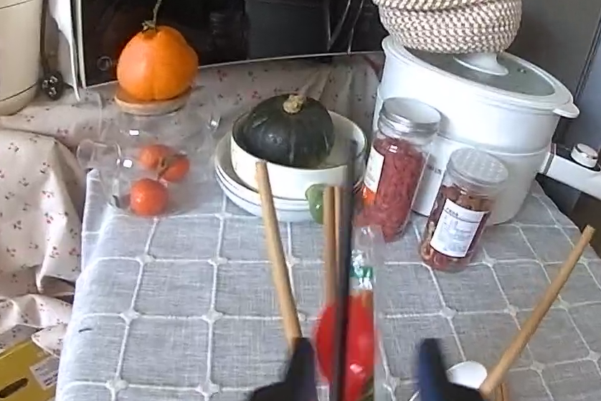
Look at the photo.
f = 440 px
- If the dark squash tows the orange fruit at (147,193) behind it, which way is the pair heading in the image, right or left?
- Right.
- If the robot collected items in top-down order as shown in the photo, which of the orange fruit at (147,193) or the dark squash would be collected later?
- The orange fruit.
- If you flipped this picture across its vertical axis, on which side of the dark squash would the orange fruit at (147,193) be: left or right?
- Right.
